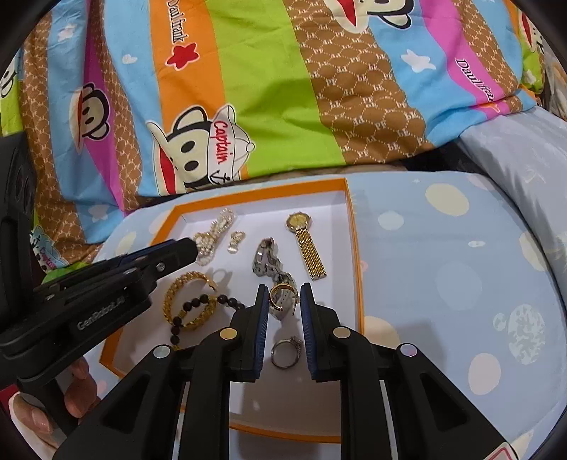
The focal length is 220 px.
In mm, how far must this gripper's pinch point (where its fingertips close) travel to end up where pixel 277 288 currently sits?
30

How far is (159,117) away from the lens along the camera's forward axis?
316mm

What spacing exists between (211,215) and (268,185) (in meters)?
0.082

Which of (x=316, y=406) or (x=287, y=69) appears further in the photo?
(x=287, y=69)

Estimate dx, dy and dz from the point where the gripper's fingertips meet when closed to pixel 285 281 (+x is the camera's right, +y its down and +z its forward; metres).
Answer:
(0.000, -0.004, 0.035)

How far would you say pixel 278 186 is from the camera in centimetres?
21.6

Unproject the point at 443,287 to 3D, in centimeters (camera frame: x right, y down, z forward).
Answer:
(11.7, 3.6, 12.8)

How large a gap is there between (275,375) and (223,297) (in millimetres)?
74

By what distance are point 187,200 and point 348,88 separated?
306mm

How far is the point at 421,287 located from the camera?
13.5 centimetres

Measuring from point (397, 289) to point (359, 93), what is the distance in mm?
298

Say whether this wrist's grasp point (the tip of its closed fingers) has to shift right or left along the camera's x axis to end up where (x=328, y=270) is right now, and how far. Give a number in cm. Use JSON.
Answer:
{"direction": "right", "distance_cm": 3.3}

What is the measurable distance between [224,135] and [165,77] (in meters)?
0.189

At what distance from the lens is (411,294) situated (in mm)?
134

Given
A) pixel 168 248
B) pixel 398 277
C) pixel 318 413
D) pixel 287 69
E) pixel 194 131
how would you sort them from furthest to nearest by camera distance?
pixel 194 131
pixel 287 69
pixel 398 277
pixel 168 248
pixel 318 413

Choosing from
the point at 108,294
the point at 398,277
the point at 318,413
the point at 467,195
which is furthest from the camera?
the point at 467,195

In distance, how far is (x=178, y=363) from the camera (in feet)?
0.211

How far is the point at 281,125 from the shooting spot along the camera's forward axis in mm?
329

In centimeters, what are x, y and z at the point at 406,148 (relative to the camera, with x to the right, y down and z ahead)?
(17.0, -12.6, 25.5)

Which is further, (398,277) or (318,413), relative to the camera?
(398,277)

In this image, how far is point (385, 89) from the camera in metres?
0.260

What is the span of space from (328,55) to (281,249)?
324mm

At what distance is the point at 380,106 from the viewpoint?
248 mm

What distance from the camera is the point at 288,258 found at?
189 millimetres

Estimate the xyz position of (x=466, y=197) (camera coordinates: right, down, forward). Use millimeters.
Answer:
(196, -44, 174)

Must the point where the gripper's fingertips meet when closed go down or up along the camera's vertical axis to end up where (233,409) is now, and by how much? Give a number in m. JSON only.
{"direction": "down", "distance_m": 0.078}

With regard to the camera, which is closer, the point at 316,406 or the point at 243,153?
the point at 316,406
